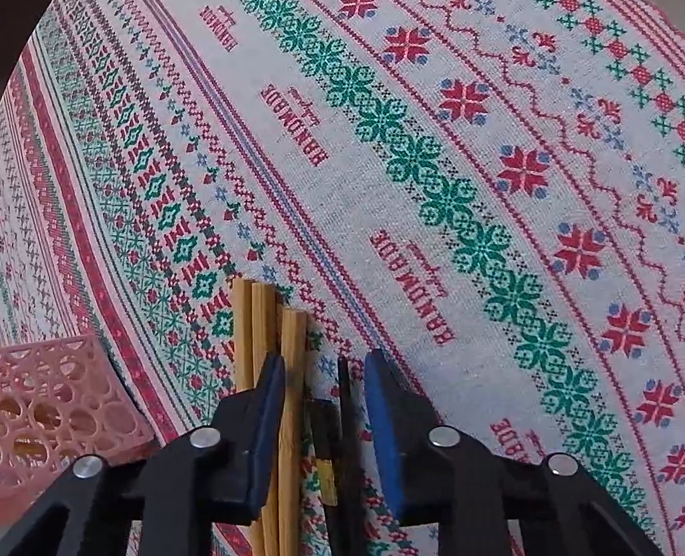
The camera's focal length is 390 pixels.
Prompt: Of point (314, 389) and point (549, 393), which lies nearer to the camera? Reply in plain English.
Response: Point (549, 393) is closer.

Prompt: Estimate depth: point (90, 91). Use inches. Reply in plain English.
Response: Point (90, 91) sits about 7.2 inches away.

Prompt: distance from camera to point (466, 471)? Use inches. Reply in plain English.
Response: Point (466, 471) sits about 2.8 inches away.

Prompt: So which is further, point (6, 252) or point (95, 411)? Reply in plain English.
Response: Point (6, 252) is more distant.

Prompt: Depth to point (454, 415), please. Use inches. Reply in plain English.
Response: Its depth is about 4.5 inches.

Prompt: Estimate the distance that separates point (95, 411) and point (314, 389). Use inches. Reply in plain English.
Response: Around 4.5 inches, point to point.

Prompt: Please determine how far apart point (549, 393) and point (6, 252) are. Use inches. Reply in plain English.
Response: Straight line: 14.8 inches.

